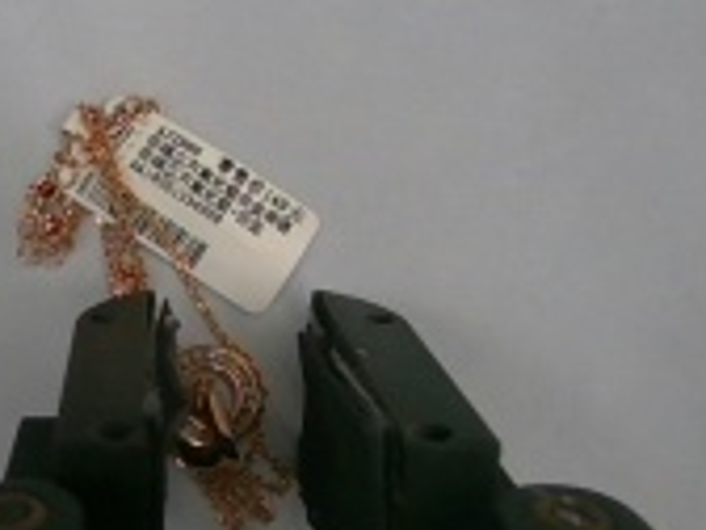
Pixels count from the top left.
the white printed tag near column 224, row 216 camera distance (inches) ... 4
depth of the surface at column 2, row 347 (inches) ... 4
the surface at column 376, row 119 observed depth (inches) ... 5
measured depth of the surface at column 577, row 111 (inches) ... 5
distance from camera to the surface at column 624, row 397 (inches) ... 5
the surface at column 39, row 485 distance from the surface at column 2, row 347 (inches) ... 2
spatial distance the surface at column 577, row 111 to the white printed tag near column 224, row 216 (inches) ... 2
